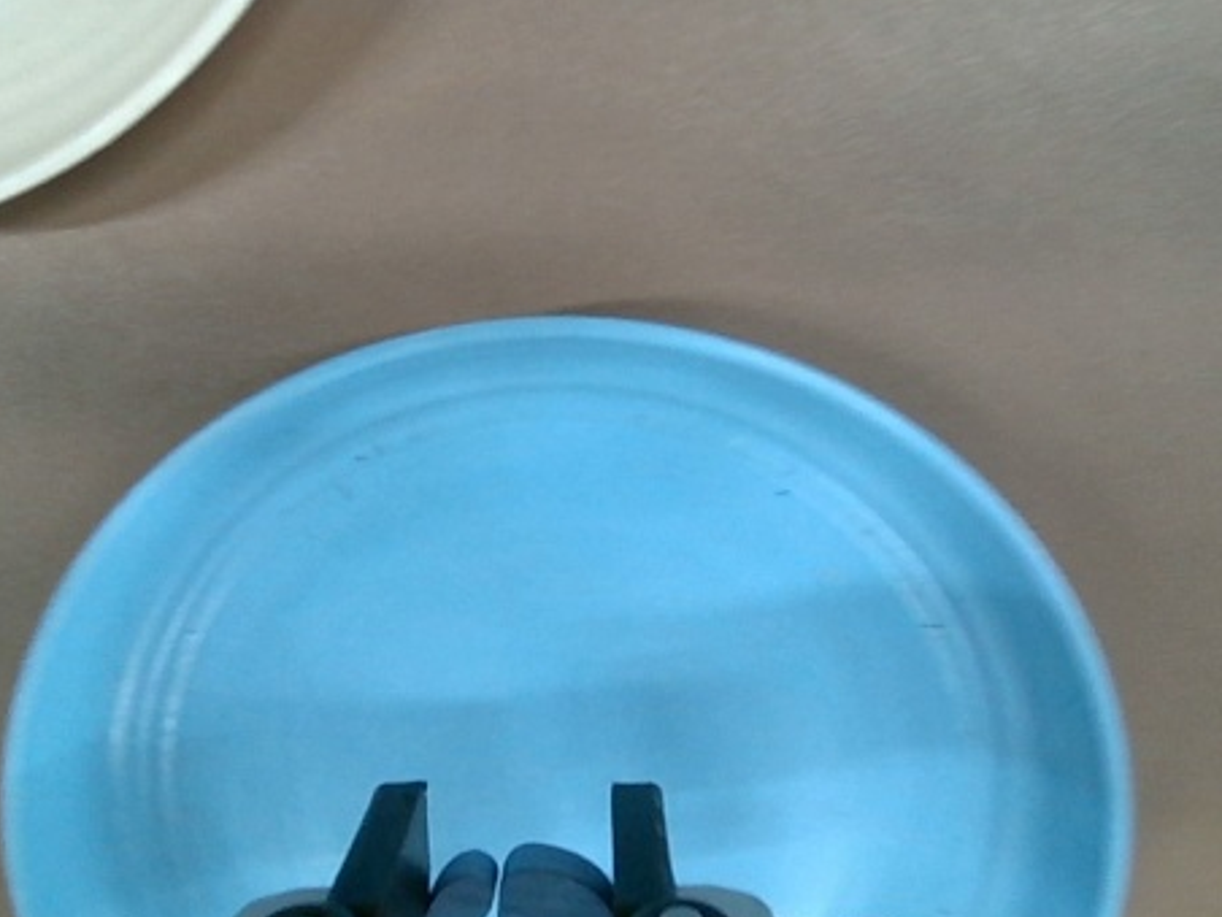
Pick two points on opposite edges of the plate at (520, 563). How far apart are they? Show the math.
Actual size ~ 18.0 cm
Edge pixels: (47, 617), (1112, 692)
Size in the image = sqrt((1112 - 47)**2 + (692 - 617)**2) = 1068 px
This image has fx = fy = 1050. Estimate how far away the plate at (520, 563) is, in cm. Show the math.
Distance from the camera = focal length * actual size / size in the image = 1050 * 18.0 / 1068 = 17.7 cm
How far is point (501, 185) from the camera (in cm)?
18.2
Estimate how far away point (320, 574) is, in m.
0.193
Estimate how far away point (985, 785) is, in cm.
19.7
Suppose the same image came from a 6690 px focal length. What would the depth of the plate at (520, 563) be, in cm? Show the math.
Distance from the camera = focal length * actual size / size in the image = 6690 * 18.0 / 1068 = 112.8 cm
